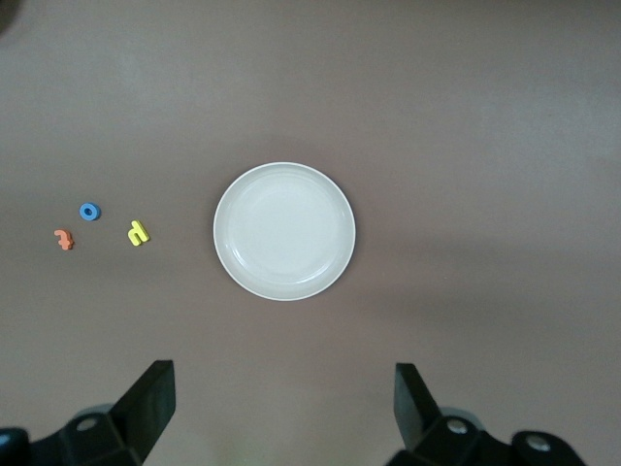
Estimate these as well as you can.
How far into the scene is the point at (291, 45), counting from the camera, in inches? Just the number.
20
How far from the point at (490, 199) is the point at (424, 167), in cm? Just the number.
11
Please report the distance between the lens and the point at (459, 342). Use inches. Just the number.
23
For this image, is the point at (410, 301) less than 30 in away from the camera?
yes
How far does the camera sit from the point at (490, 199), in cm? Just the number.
54
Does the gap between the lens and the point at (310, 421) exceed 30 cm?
yes
